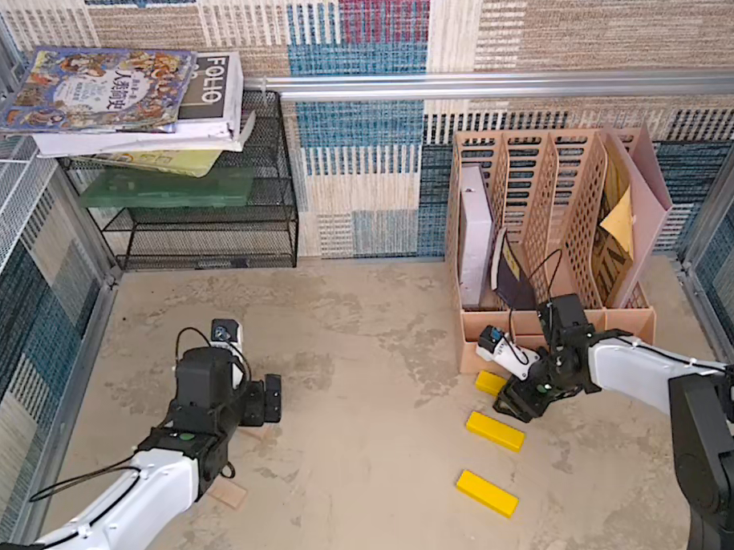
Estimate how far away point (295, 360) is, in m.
1.082
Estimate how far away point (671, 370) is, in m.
0.608
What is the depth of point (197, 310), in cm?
116.8
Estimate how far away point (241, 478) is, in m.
0.940
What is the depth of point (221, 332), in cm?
77.7
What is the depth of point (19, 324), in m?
0.970
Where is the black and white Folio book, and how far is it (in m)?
(212, 117), 0.810 m
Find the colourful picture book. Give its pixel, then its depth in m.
(58, 90), 0.830 m
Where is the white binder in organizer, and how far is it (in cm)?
(476, 214), 100.7 cm
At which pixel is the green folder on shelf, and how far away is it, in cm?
(218, 188), 102.0 cm
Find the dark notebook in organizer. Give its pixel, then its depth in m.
(516, 285), 1.099 m
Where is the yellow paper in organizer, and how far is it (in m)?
(618, 221), 0.923 m
